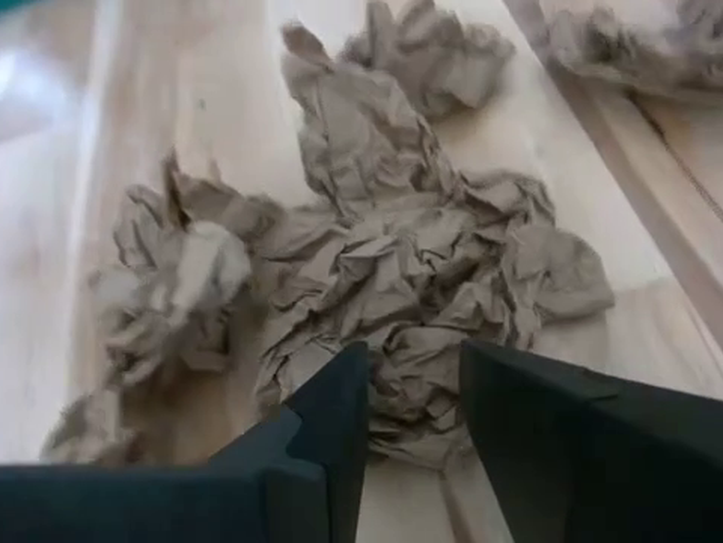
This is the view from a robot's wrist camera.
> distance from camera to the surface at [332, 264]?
about 4.6 inches
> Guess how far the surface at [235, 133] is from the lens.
about 7.2 inches
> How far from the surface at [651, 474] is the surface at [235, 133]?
about 6.8 inches
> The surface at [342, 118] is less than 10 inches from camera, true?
yes
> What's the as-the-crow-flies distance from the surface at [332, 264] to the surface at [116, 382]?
about 2.3 inches
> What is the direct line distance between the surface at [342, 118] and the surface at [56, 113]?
about 6.3 inches
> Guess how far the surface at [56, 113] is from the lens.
about 8.6 inches
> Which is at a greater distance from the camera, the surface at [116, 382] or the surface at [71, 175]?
the surface at [71, 175]
